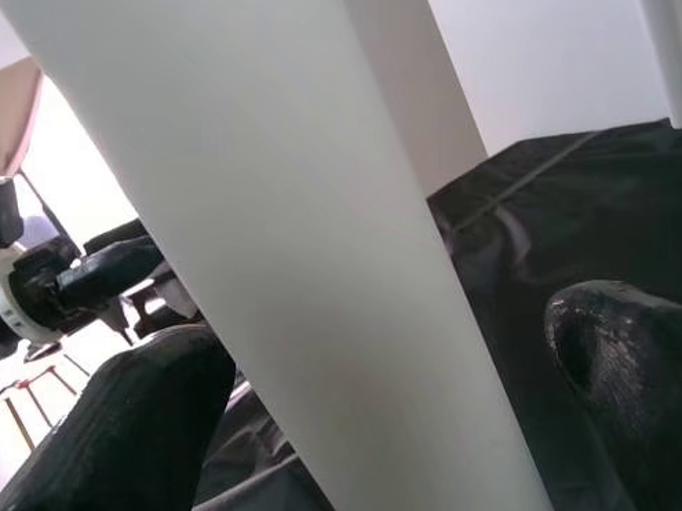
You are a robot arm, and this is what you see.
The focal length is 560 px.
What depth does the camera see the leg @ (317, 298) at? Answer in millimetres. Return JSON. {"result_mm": 70}
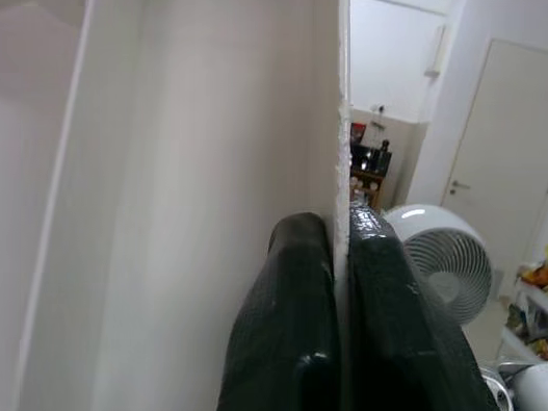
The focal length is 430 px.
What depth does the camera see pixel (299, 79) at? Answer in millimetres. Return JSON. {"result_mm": 156}
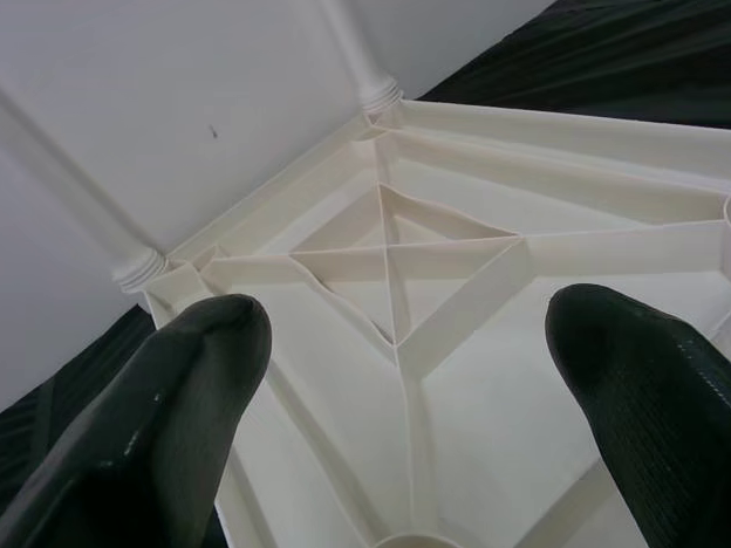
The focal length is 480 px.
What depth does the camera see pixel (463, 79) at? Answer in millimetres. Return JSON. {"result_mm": 630}
